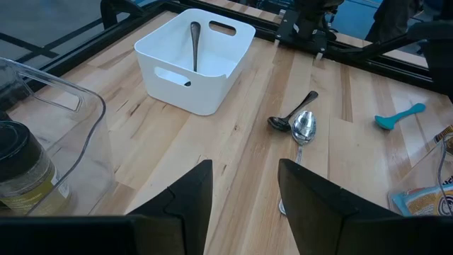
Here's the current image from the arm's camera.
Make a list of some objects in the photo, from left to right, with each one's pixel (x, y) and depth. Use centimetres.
glass jar: [27, 175]; 17.6 cm
clear plastic bin: [68, 120]; 32.0 cm
white plastic basket: [164, 55]; 39.9 cm
silver metal spoon: [195, 27]; 44.7 cm
black spoon: [279, 124]; 36.1 cm
silver metal spoon: [304, 126]; 36.0 cm
teal spoon: [388, 122]; 40.6 cm
clear plastic bin: [427, 189]; 25.8 cm

